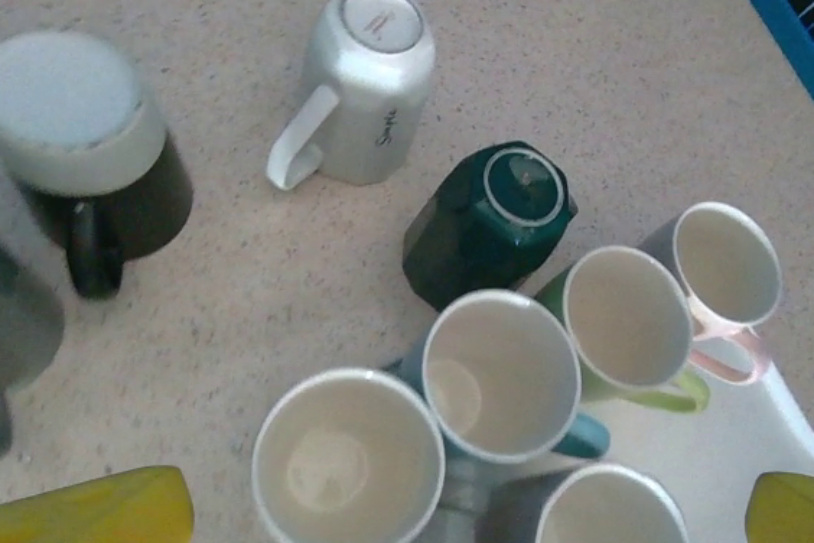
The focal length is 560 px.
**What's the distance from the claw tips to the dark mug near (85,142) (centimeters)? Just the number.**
24.8

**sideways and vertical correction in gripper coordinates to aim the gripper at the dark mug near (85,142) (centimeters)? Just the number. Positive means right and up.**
-17.0, 2.1

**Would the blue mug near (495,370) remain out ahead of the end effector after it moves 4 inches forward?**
Yes.

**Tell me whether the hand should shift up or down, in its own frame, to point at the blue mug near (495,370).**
down

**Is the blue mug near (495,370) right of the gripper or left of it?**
right

